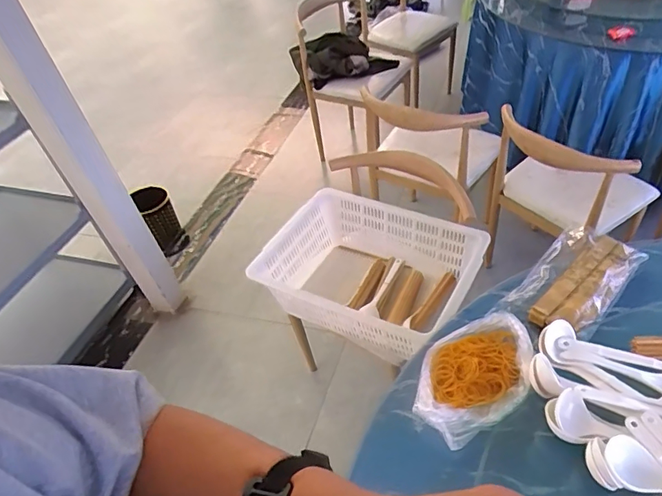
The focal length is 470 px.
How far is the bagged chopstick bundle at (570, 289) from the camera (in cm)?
96.8
